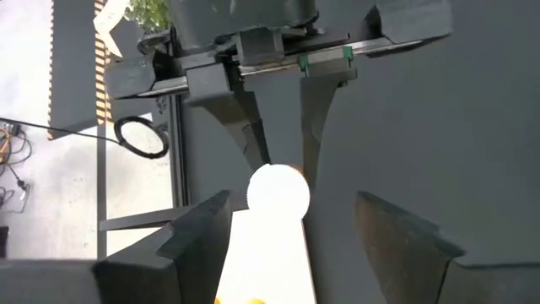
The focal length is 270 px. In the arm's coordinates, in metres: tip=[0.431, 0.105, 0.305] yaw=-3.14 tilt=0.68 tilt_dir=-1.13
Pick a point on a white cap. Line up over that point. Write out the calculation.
White cap: at (278, 188)
Spot straight below the gripper: (297, 202)
Gap right in the picture ≈ -0.007 m
Gap up in the picture ≈ 0.006 m
Picture right, in the arm's axes = (cos(yaw), sin(yaw)) = (cos(-3.14), sin(-3.14)) = (-1.000, -0.002)
Picture up, in the arm's axes = (-sin(yaw), cos(yaw)) = (0.002, -1.000)
Move = gap right × picture right + gap up × picture up = -0.007 × (-1.000, -0.002) + 0.006 × (0.002, -1.000) = (0.007, -0.006) m
Target = tip + move = (0.431, 0.105) + (0.007, -0.006) = (0.438, 0.099) m
Length of the move = √(0.007² + (-0.006)²) = 0.009 m
Lined up before moving (within 0.02 m)? 0.009 < 0.02, so yes
